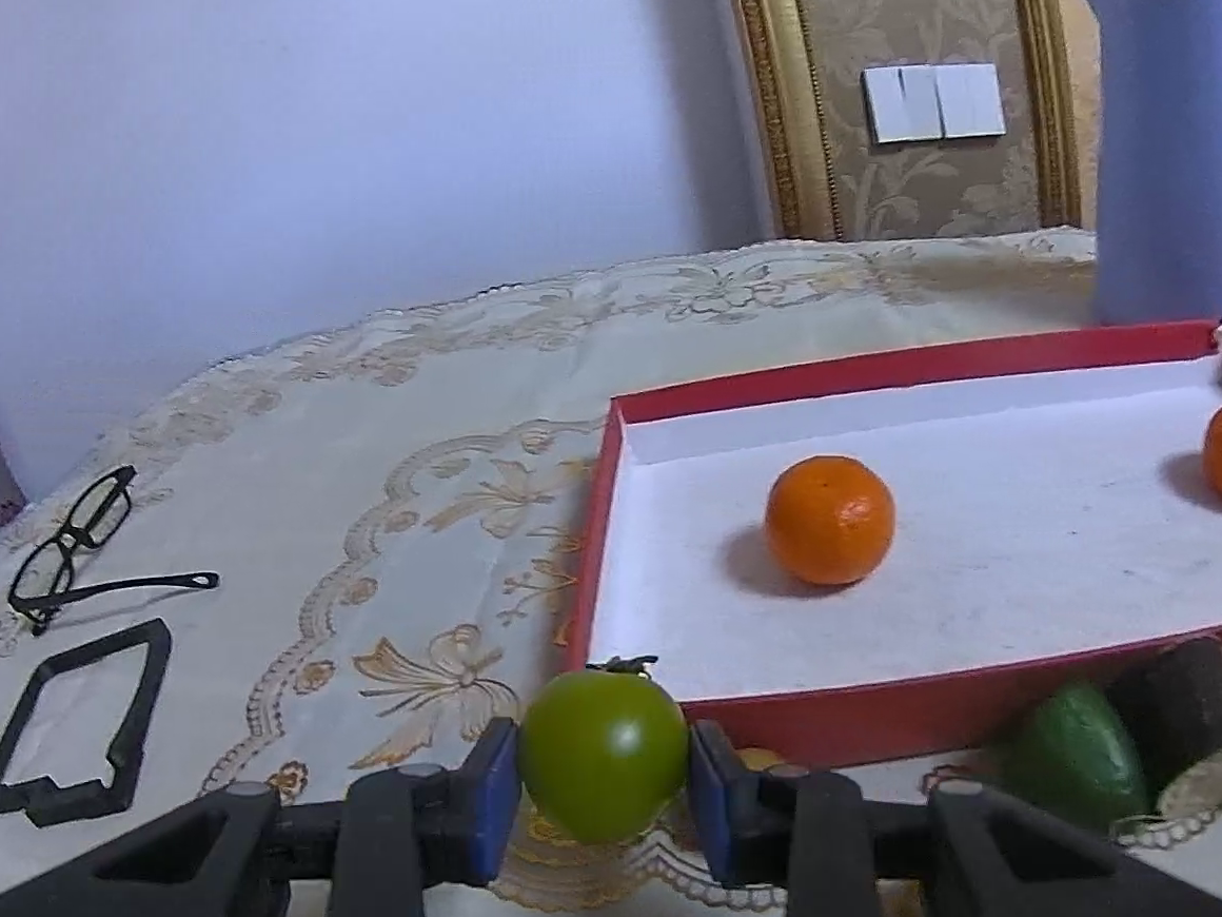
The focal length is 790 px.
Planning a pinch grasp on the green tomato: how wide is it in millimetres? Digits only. 31
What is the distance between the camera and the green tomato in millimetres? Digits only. 129
